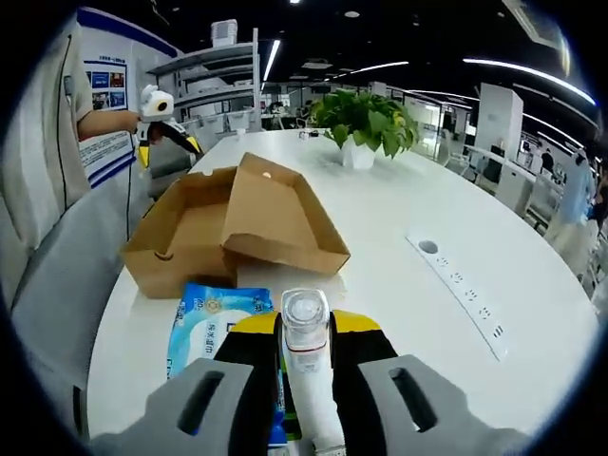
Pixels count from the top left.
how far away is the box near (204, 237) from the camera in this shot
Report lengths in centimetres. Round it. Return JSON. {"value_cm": 35}
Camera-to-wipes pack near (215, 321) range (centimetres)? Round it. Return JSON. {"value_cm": 17}
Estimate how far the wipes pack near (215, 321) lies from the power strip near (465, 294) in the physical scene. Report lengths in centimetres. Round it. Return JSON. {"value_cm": 35}
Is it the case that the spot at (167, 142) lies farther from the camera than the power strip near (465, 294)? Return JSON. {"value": true}
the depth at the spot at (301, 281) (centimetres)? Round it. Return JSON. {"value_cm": 27}
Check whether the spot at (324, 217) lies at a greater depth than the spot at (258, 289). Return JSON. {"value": true}
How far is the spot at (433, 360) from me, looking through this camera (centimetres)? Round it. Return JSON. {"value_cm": 16}
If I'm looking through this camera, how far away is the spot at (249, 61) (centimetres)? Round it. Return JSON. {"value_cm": 224}
